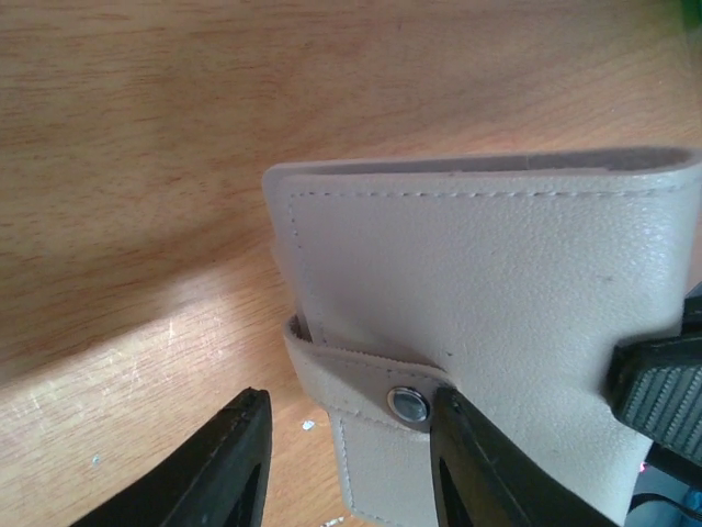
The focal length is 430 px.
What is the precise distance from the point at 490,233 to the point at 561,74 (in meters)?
0.165

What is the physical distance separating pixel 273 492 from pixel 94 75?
142mm

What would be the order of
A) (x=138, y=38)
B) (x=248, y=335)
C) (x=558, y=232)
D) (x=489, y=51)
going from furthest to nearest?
(x=489, y=51) > (x=248, y=335) > (x=138, y=38) > (x=558, y=232)

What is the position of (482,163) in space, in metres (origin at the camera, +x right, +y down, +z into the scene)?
(0.023, -0.016, 0.072)

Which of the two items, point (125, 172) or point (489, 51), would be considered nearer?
point (125, 172)

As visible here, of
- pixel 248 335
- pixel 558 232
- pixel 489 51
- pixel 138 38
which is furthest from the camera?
pixel 489 51

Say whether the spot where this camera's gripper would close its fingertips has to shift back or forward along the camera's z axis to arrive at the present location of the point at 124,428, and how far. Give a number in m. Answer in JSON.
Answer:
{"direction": "forward", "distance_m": 0.021}

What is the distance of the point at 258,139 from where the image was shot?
0.386 ft

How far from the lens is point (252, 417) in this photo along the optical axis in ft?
0.278

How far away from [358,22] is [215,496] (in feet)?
0.411

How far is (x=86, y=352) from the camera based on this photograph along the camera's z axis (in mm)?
105

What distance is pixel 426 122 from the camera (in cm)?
15.2

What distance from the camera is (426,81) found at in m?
0.148

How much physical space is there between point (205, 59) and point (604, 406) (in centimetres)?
11.6

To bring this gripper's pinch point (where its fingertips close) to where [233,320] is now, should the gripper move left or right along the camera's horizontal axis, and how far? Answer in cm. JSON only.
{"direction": "left", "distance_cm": 3.5}

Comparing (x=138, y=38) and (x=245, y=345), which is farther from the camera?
(x=245, y=345)

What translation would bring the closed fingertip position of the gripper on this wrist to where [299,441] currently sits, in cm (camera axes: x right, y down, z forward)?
(-1.8, 3.2, 6.1)

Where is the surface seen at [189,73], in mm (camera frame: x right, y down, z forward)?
(-38, -45, 103)

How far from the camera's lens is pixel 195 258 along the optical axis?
11.6 cm

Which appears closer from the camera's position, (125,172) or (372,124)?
(125,172)

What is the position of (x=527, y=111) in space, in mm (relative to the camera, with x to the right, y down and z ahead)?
(78, -65, 186)

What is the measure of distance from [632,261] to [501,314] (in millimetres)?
22

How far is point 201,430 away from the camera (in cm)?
7.3

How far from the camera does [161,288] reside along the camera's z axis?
112 millimetres

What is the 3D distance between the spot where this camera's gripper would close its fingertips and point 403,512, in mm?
37

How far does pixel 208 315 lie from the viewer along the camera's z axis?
122 millimetres

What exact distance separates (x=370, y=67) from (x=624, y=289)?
0.098m
